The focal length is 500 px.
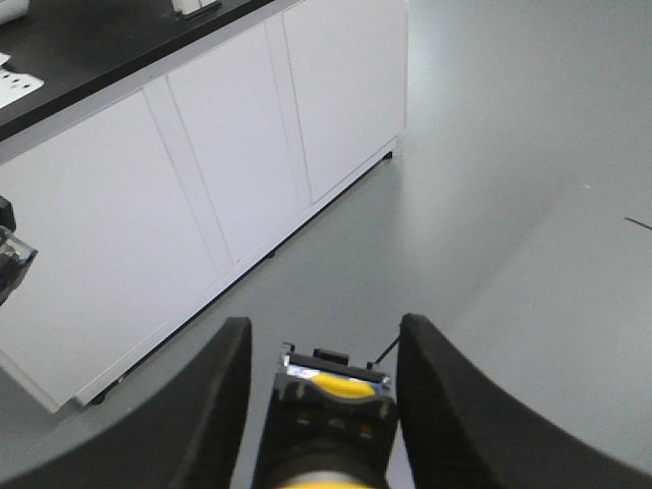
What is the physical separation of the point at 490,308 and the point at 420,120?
3.109 ft

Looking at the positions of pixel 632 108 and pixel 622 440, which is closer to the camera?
pixel 622 440

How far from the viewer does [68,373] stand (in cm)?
120.3

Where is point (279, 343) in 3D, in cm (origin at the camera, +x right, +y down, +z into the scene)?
(-12.6, 31.4, 138.1)

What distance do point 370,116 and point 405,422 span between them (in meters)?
1.614

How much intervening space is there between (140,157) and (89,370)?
1.845 ft

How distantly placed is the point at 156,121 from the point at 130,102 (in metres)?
0.072

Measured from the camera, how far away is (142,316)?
1.298 metres

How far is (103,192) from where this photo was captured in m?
1.043

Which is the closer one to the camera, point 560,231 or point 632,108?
point 560,231

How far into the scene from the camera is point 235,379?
3.88 inches

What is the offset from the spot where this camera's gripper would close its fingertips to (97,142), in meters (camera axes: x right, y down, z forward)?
(-0.444, -0.200, 0.863)

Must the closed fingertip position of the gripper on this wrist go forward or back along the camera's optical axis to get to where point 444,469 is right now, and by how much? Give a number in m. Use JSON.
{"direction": "back", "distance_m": 0.036}

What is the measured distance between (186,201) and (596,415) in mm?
1084

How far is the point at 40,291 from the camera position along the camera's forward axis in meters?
1.040

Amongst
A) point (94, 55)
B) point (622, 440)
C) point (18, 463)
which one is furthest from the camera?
point (18, 463)

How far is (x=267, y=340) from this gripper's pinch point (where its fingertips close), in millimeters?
1323

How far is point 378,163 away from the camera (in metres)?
1.900

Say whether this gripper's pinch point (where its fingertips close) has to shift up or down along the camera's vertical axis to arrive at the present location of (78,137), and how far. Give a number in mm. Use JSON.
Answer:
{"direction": "up", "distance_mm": 204}

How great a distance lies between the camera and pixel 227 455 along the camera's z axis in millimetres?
95

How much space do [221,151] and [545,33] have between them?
194.1 centimetres

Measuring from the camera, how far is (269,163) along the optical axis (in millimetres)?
1395

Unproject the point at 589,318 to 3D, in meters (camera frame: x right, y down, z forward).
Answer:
(0.700, 0.236, 1.349)

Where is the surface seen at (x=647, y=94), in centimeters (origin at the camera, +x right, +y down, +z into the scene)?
(128.4, -54.2, 202.5)

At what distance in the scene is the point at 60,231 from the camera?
3.316 feet

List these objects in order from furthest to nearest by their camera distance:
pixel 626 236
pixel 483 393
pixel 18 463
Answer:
pixel 626 236 > pixel 18 463 > pixel 483 393

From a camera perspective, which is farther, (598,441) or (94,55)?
(598,441)
